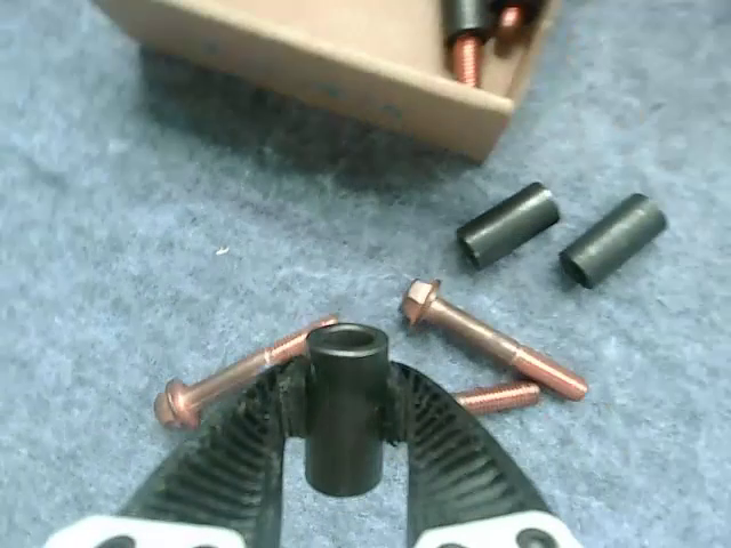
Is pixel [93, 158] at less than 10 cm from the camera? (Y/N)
N
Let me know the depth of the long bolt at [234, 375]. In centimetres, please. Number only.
19.5
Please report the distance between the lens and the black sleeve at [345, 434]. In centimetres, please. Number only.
11.2
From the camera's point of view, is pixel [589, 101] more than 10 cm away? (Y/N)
Y
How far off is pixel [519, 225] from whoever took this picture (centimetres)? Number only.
18.3
